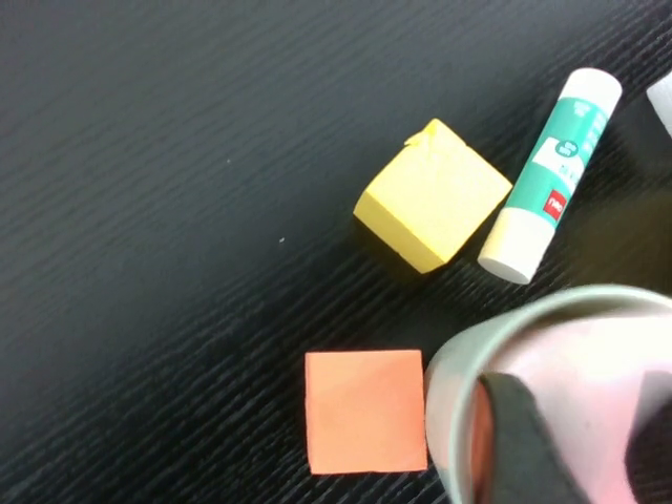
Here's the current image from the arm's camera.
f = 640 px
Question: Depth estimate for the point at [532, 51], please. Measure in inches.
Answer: ~10.8 in

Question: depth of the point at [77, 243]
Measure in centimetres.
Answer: ~24.9 cm

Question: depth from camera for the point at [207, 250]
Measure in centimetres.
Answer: ~25.2 cm

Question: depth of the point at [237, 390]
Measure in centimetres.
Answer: ~23.7 cm

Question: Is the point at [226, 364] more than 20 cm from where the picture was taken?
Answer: yes

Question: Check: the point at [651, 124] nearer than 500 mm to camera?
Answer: yes

